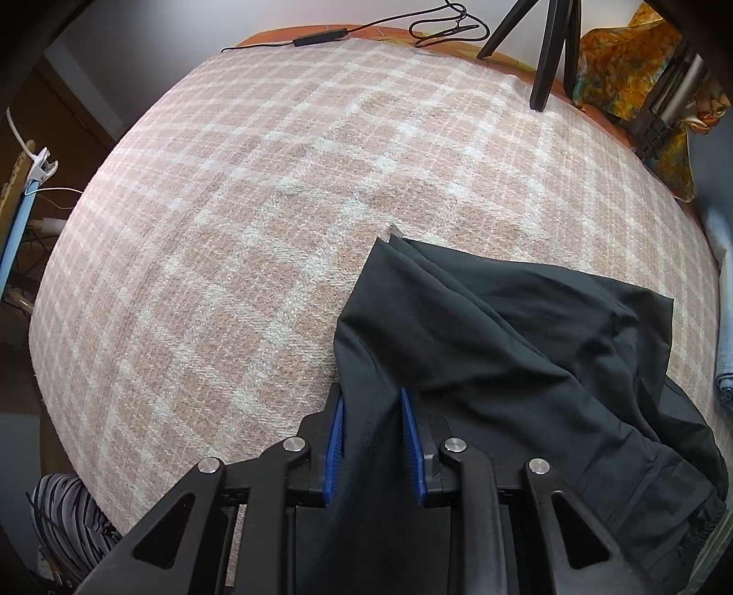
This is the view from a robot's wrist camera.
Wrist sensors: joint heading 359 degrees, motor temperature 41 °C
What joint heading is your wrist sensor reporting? My wrist sensor is reporting a joint heading of 359 degrees.
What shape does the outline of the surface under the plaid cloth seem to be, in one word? Round
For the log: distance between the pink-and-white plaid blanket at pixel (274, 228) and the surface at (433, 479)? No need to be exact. Roughly 15 cm in a straight line.
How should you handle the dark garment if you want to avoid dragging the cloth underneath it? I should pinch only the dark fabric and lift it gently upwards before moving it sideways.
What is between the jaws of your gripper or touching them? Part of the dark fabric lies between my open jaws, but I can't tell whether they're touching it.
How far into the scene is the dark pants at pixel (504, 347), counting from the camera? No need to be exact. It's 12 cm away.
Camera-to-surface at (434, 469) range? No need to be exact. Approximately 6 cm.
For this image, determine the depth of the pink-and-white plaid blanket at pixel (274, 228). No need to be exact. About 16 cm.
